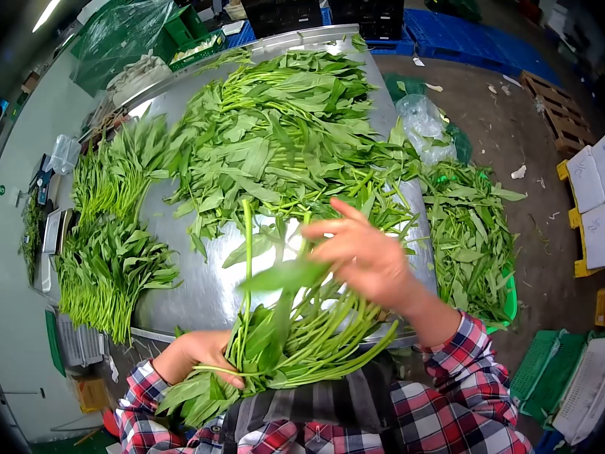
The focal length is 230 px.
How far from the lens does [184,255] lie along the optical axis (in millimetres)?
582

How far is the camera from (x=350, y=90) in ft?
1.80

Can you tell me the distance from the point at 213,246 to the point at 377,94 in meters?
0.64

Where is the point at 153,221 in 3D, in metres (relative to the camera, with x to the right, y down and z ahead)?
(-0.478, -0.018, 0.639)

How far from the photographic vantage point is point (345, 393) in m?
0.22

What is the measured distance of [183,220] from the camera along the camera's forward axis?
608 mm

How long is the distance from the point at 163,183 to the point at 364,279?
715 millimetres

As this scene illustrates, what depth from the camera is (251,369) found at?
22.1 centimetres

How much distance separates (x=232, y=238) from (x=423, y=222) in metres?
0.46

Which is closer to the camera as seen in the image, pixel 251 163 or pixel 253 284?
pixel 253 284

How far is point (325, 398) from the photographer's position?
20.5cm

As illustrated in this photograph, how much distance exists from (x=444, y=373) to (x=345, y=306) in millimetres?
173

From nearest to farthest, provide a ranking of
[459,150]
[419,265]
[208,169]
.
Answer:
[419,265] → [208,169] → [459,150]

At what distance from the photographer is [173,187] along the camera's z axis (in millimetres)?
651

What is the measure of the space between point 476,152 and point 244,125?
1661mm

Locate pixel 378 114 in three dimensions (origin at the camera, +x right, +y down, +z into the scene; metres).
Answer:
(0.209, -0.313, 0.568)

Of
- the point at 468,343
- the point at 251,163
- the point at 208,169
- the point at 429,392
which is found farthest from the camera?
the point at 208,169

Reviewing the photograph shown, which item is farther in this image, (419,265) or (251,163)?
(251,163)

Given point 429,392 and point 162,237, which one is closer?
point 429,392

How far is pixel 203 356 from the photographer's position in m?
0.24

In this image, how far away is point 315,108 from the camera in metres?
0.53

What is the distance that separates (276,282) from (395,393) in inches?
7.48

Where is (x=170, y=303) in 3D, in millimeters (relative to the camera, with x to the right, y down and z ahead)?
(-372, 213, 555)
